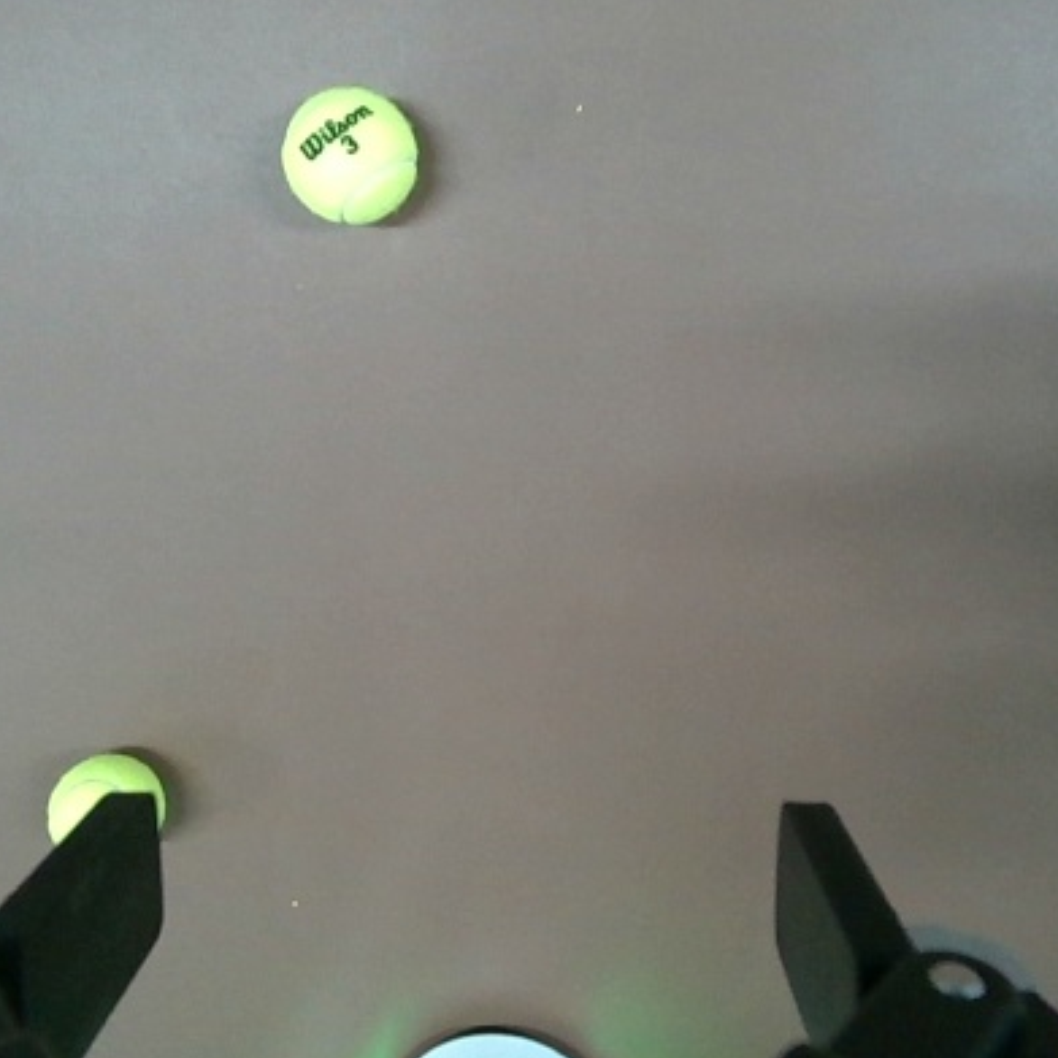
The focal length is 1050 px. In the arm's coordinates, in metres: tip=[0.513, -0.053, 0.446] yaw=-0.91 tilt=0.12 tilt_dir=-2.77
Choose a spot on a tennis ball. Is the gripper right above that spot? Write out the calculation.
Tennis ball: at (350, 152)
Where the gripper would land: (544, 414)
Error right in the image ≈ -0.091 m
Error up in the image ≈ 0.143 m
Image right, in the arm's axes = (cos(yaw), sin(yaw)) = (cos(-0.91), sin(-0.91)) = (0.614, -0.790)
Image up, in the arm's axes = (-sin(yaw), cos(yaw)) = (0.790, 0.614)
Move = error right × image right + error up × image up = -0.091 × (0.614, -0.790) + 0.143 × (0.790, 0.614) = (0.057, 0.160) m
New position = tip + move = (0.513, -0.053) + (0.057, 0.160) = (0.570, 0.107) m
Distance to move = √(0.057² + 0.160²) = 0.170 m
Lined up (within 0.02 m)? 0.170 ≥ 0.02, so no
